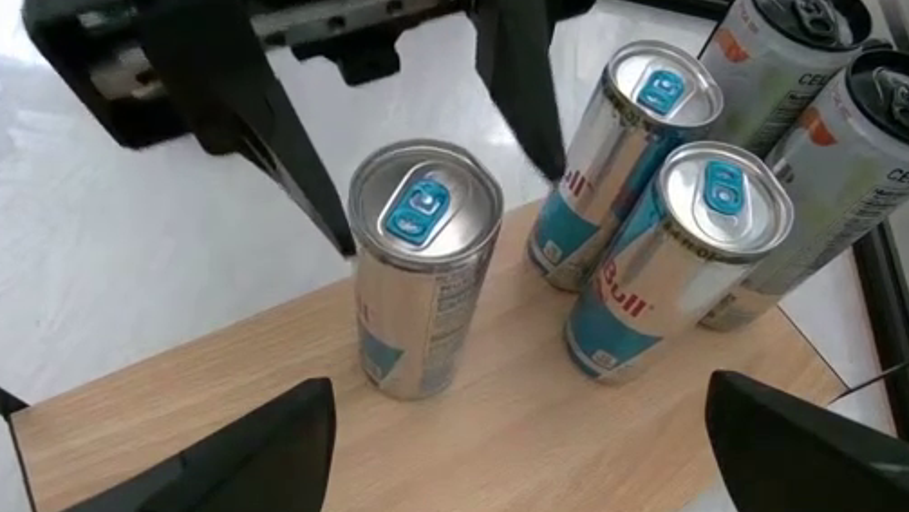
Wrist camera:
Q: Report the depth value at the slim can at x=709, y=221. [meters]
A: 0.215 meters
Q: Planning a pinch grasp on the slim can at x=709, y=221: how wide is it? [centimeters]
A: 4.8 centimeters
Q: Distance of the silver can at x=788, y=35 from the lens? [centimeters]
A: 24.5 centimeters
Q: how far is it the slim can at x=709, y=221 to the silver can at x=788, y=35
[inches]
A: 3.9 inches
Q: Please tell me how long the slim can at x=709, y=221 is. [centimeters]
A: 12.9 centimeters
